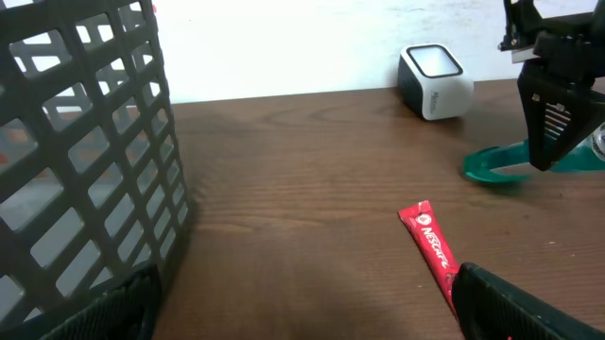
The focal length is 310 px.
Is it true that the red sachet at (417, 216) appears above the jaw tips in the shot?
Yes.
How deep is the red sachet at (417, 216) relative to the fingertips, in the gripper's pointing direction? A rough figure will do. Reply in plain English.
19 centimeters along the approach axis.
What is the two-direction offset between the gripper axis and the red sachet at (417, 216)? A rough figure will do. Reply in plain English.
Move 12 centimeters to the right and 11 centimeters down.
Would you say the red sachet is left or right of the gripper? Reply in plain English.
Pretty sure it's right.
